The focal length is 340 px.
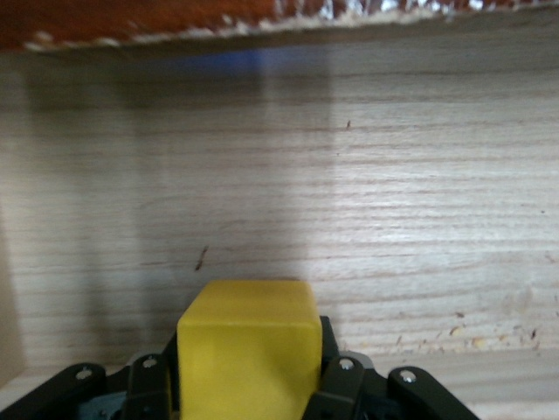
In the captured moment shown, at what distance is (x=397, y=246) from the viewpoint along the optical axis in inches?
6.80

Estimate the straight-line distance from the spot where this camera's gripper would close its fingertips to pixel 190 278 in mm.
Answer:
46

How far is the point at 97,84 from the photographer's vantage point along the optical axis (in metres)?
0.163

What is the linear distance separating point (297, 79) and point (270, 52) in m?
0.018

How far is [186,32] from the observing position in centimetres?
7.8

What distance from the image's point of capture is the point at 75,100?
165 millimetres

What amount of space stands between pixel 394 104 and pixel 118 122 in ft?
0.445

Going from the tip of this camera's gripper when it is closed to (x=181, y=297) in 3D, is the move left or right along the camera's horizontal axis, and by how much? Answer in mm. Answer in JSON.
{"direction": "left", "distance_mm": 42}

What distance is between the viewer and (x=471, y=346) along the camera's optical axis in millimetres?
179

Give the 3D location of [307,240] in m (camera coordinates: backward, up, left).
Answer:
(-0.173, -0.015, -0.013)

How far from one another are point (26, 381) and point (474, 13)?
242mm

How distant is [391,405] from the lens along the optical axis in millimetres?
102

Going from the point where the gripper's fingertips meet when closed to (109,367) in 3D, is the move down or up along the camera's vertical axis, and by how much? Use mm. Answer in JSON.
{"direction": "down", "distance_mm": 26}

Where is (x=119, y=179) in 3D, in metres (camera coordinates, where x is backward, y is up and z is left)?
(-0.170, 0.016, 0.082)

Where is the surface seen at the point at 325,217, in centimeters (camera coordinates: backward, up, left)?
(-17.1, -0.3, -2.2)

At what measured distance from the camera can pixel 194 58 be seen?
162mm

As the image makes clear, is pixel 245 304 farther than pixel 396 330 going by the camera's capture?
No

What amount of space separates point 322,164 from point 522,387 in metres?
0.138

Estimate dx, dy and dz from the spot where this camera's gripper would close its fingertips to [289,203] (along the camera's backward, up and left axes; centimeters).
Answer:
(-0.7, 6.4, -1.5)

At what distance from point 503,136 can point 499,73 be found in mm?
30

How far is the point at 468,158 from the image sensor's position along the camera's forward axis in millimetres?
166

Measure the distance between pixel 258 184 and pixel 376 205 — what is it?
6.1 centimetres

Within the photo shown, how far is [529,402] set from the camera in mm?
144

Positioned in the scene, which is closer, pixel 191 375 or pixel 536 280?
pixel 191 375

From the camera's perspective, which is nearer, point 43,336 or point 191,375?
point 191,375
